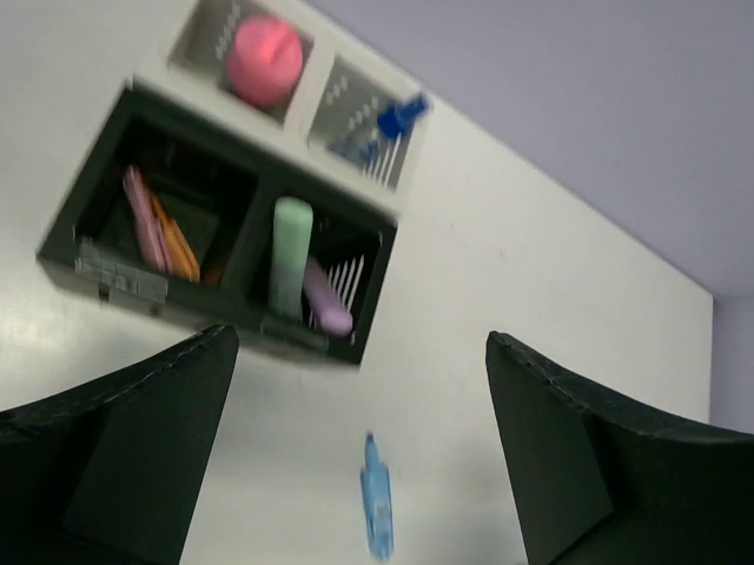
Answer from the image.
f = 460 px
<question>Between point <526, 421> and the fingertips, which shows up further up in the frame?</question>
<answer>the fingertips</answer>
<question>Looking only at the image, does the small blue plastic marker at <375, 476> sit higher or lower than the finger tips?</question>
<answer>lower</answer>
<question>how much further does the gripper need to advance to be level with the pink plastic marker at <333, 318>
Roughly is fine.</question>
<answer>9 cm</answer>
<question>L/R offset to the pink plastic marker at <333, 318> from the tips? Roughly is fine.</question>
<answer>left 2 cm</answer>
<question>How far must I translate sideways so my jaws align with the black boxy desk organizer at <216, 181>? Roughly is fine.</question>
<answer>left 10 cm</answer>
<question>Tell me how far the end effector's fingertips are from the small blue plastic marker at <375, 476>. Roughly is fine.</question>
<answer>32 cm</answer>
